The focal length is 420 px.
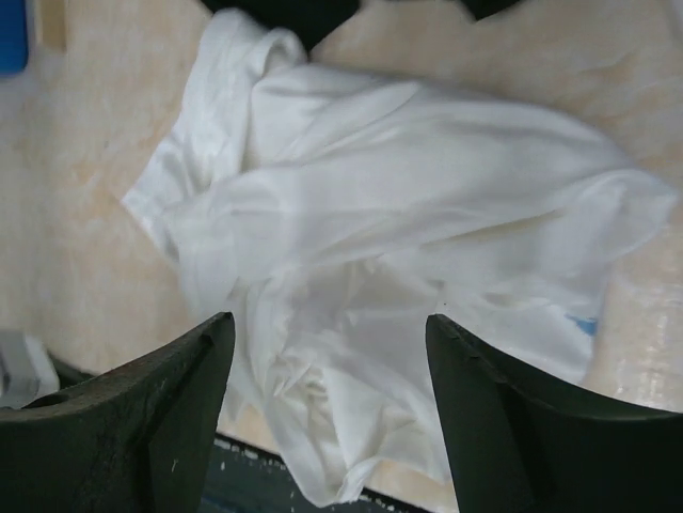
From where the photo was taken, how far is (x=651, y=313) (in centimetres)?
23.5

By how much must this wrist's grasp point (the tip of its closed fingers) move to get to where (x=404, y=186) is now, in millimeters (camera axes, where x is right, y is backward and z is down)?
(48, -144, -72)

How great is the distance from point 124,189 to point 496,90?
36.4cm

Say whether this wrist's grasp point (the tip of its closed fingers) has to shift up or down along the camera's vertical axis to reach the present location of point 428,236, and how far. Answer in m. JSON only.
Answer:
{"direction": "up", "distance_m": 0.036}

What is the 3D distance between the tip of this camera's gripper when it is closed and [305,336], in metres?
0.111

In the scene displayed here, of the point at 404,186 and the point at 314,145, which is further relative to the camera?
the point at 314,145

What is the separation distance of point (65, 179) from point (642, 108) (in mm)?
541

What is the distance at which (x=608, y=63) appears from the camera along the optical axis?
0.234m

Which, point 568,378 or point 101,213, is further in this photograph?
point 101,213

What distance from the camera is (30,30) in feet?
1.571

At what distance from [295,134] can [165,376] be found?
27.1 cm

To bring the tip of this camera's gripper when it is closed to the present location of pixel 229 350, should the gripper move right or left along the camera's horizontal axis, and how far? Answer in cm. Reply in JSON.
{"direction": "left", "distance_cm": 3.4}

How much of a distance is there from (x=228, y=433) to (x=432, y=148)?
31.0 centimetres

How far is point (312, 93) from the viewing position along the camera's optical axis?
319 millimetres

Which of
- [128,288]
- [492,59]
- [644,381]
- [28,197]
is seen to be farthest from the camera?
[28,197]

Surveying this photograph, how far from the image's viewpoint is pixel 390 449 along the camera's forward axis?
0.316m

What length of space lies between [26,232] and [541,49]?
0.591 m

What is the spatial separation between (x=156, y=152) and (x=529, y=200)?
336mm

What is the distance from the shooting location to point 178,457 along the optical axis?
92 millimetres

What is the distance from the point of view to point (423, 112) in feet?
0.929

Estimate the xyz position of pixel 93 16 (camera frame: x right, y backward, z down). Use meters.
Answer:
(-0.257, -0.428, -0.252)

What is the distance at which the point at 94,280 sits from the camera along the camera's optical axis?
46.4 centimetres

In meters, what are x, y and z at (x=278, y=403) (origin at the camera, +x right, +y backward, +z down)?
(-0.049, -0.325, 0.112)

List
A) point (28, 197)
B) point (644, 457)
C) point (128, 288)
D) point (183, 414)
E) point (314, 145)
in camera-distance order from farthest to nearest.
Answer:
1. point (28, 197)
2. point (128, 288)
3. point (314, 145)
4. point (183, 414)
5. point (644, 457)

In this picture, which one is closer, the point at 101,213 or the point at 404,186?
the point at 404,186

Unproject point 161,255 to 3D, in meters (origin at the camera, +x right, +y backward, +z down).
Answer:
(-0.177, -0.411, -0.004)

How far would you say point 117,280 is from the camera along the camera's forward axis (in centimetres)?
44.5
